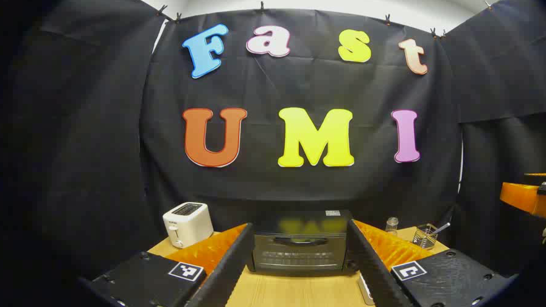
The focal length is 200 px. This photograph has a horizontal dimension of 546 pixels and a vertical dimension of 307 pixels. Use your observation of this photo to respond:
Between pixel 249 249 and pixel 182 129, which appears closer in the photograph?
pixel 249 249

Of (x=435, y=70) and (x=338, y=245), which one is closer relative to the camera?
(x=338, y=245)

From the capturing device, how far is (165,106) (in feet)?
2.615

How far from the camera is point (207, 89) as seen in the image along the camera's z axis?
0.829m

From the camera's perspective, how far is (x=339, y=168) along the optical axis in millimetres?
783

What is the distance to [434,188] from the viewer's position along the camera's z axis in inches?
28.36

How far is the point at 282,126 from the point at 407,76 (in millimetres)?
697

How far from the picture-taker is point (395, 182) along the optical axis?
2.471 feet

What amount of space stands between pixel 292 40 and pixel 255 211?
92.2 centimetres

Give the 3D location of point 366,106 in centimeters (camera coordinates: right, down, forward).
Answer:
(41.2, -23.7, 77.1)

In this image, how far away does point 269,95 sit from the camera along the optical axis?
824 mm

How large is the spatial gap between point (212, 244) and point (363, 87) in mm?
897

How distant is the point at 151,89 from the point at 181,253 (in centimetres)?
97.8

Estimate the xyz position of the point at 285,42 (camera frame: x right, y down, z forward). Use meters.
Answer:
(0.042, -0.615, 0.804)

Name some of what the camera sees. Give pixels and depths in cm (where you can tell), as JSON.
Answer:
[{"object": "black electric oven", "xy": [300, 247], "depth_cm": 44.3}, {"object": "wire holder", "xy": [425, 235]}, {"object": "white toaster", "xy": [187, 223], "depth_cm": 55.9}]

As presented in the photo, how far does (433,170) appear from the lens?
2.369ft

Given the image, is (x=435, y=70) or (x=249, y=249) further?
(x=435, y=70)

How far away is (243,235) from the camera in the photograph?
12.7 centimetres
